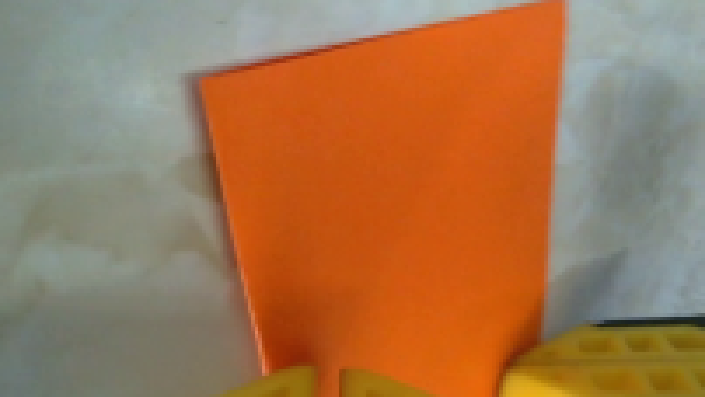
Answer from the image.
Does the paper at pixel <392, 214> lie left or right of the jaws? right
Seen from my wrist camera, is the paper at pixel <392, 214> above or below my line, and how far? 25 mm up
